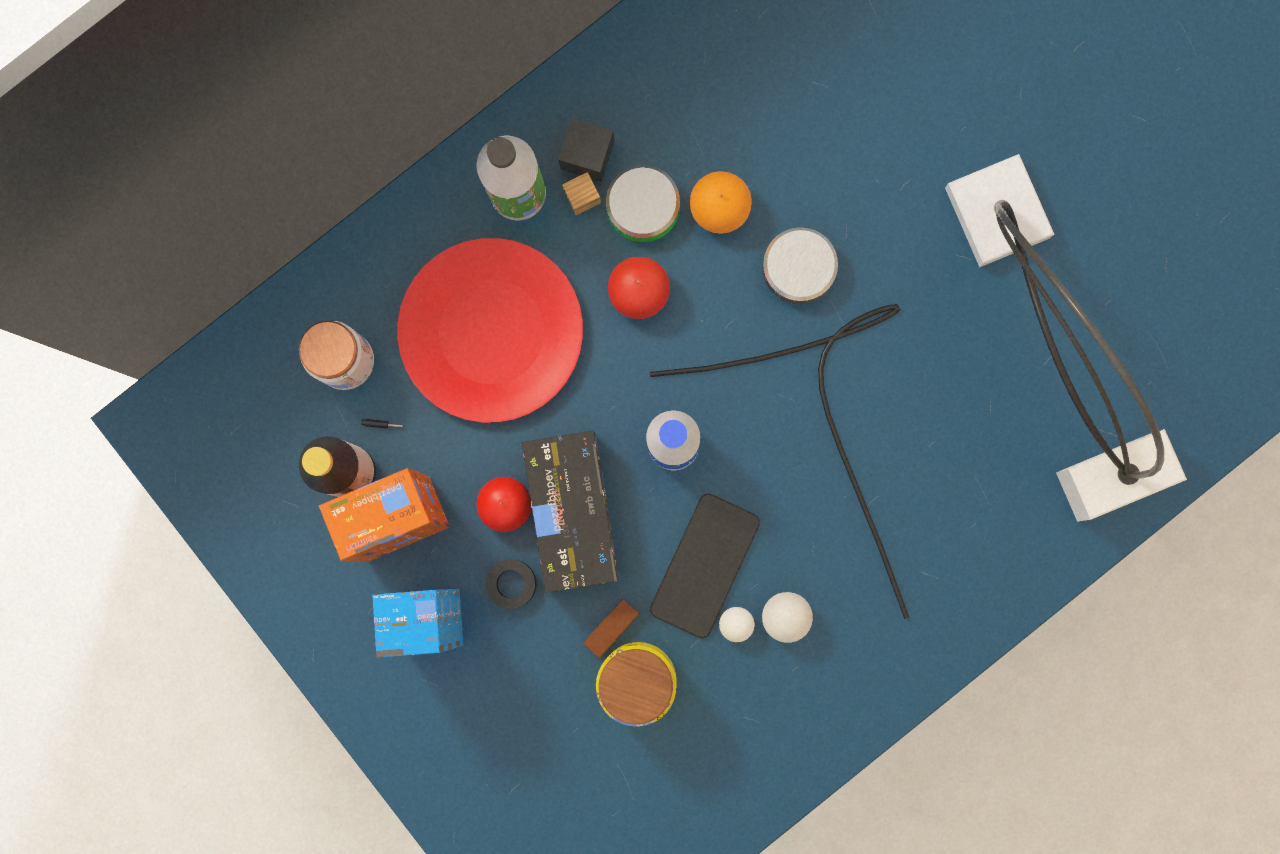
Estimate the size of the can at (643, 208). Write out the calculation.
Physical size: about 8.8 cm
Opposite edges: (643, 165), (643, 241)
Size in pixels = 241 - 165 = 76 px
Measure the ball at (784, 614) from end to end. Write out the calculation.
Physical size: about 5.5 cm
Opposite edges: (769, 599), (804, 634)
Size in pixels = sqrt((804 - 769)^2 + (634 - 599)^2) = 49 px
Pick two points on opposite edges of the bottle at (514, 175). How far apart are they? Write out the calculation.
Physical size: about 6.2 cm
Opposite edges: (486, 190), (537, 165)
Size in pixels = sqrt((537 - 486)^2 + (190 - 165)^2) = 57 px
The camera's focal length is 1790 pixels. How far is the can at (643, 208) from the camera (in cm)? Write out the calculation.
Distance = focal length * physical size / size in pixels = 1790 * 8.8 / 76 = 207.3 cm
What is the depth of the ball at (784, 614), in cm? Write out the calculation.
Distance = focal length * physical size / size in pixels = 1790 * 5.5 / 49 = 200.9 cm
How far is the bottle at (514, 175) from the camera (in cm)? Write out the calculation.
Distance = focal length * physical size / size in pixels = 1790 * 6.2 / 57 = 194.7 cm
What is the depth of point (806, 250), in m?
2.047
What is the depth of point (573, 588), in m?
2.049
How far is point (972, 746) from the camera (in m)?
2.725
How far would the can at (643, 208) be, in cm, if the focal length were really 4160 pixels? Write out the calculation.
Distance = focal length * physical size / size in pixels = 4160 * 8.8 / 76 = 481.7 cm
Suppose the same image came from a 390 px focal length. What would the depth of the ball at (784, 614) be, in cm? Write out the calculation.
Distance = focal length * physical size / size in pixels = 390 * 5.5 / 49 = 43.8 cm
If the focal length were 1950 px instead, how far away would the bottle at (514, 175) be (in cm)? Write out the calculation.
Distance = focal length * physical size / size in pixels = 1950 * 6.2 / 57 = 212.1 cm
